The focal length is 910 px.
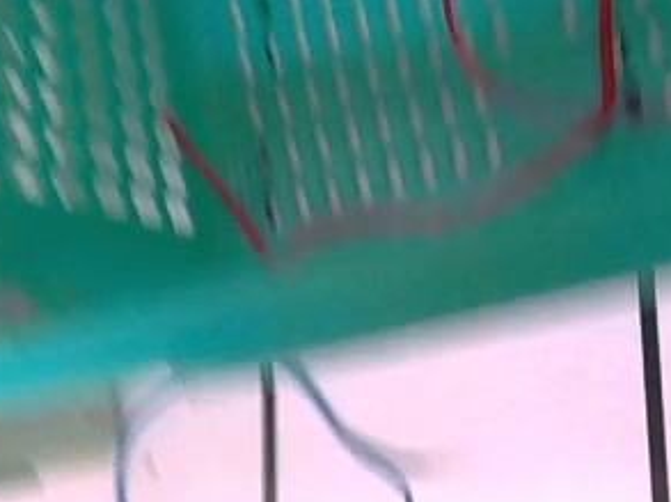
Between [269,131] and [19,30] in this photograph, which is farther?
[269,131]

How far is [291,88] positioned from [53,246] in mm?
94

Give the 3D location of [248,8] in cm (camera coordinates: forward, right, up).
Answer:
(26.9, -2.6, 7.1)

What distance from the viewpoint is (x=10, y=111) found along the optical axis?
199 millimetres

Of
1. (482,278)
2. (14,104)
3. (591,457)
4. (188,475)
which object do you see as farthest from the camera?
(188,475)

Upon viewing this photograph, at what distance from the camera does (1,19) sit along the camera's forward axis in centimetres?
20.5

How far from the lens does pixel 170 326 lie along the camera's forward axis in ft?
0.475

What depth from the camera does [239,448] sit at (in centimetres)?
24.9

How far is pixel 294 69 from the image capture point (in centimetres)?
26.2

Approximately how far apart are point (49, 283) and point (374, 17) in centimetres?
12.3

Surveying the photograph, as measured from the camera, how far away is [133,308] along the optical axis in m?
0.148

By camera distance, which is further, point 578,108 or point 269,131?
point 269,131

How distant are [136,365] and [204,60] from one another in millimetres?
143

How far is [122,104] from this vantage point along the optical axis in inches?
9.39

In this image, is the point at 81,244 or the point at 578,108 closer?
the point at 81,244

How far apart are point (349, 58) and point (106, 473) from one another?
138 millimetres

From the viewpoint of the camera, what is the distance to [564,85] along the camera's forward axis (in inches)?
9.32

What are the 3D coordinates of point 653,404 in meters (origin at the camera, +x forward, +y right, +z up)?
(0.220, 0.077, -0.037)

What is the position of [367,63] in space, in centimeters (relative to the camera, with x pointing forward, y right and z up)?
(25.6, 0.9, 5.2)

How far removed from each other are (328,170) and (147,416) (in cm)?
8.8

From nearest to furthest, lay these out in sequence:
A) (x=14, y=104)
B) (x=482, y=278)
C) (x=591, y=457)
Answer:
(x=482, y=278), (x=14, y=104), (x=591, y=457)

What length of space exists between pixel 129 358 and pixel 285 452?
10.7 cm

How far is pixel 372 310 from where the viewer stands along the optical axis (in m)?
0.137
